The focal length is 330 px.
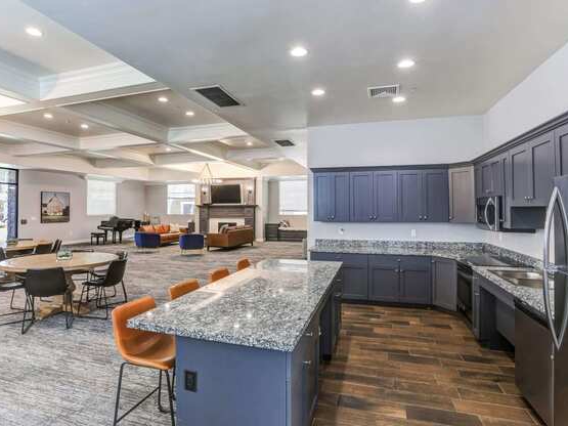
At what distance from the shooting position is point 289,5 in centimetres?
233

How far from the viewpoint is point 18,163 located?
981 centimetres

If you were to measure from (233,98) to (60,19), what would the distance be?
6.86ft

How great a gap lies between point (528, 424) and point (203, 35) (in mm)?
3820

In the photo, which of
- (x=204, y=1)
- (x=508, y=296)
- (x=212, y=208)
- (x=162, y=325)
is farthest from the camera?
(x=212, y=208)

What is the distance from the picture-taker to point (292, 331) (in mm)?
1619

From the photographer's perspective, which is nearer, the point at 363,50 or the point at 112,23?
the point at 112,23

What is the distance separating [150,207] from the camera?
1699cm

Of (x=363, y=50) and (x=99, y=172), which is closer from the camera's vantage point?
(x=363, y=50)

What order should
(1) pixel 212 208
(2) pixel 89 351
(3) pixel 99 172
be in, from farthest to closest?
(1) pixel 212 208 > (3) pixel 99 172 > (2) pixel 89 351

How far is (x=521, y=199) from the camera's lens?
3418 mm

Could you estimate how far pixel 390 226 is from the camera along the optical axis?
5.56 meters

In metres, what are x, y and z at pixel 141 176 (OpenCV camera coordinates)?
(-6.42, -1.64, 14.67)

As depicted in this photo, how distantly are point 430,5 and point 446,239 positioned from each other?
12.7 feet

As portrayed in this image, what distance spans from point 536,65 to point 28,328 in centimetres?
644

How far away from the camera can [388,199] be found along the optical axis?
532cm

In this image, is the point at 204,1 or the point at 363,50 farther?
the point at 363,50

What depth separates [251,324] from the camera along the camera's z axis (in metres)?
1.73

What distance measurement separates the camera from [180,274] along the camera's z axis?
751 cm

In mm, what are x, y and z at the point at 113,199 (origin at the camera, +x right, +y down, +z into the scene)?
(-7932, -641, 15040)

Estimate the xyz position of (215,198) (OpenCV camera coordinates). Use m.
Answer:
(-3.20, -0.69, 15.22)

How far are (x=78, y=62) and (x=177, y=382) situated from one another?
446 centimetres

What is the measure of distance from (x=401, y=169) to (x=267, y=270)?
309 cm
